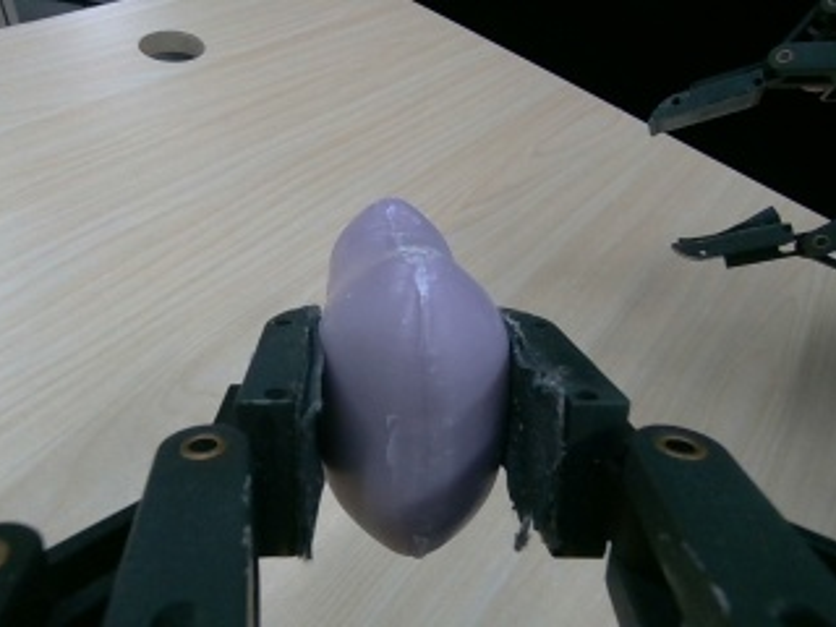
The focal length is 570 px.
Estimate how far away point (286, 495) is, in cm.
7.6
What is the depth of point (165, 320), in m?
0.278
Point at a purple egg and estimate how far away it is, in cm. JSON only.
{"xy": [411, 333], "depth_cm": 8.0}
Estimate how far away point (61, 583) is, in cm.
6.2
